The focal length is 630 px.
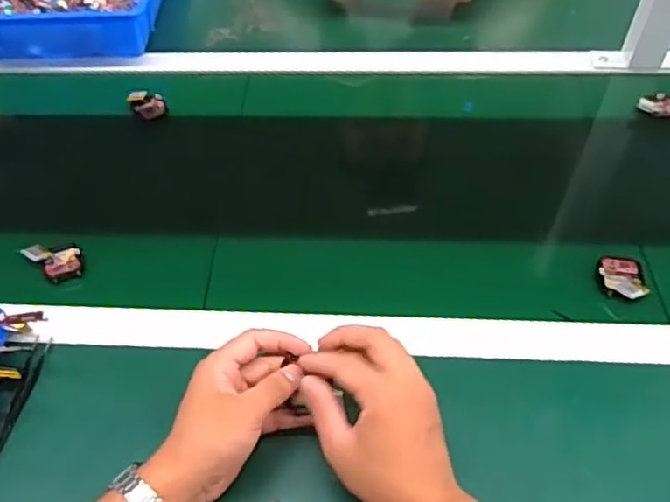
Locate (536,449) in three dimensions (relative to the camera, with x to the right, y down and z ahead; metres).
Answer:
(0.150, 0.152, 0.472)

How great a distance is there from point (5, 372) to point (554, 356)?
442 millimetres

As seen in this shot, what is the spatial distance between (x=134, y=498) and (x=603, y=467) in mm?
330

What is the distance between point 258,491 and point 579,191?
2.372 feet

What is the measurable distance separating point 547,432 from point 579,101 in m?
0.562

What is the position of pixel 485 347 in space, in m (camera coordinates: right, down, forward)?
(0.125, 0.085, 0.536)

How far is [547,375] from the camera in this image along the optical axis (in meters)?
0.500

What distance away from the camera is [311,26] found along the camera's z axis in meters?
0.947

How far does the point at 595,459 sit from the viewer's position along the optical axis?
0.461 metres

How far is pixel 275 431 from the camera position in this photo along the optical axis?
0.464m

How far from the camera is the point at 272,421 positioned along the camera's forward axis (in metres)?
0.465

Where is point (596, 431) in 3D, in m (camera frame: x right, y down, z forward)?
(0.193, 0.138, 0.473)

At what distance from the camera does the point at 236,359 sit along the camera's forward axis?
0.439 metres

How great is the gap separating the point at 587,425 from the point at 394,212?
2.523 ft

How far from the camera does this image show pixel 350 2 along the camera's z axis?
1.074 m

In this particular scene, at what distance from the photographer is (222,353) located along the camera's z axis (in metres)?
0.437

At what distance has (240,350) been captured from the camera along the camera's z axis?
0.442 m

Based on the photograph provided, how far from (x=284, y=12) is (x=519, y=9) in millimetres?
421
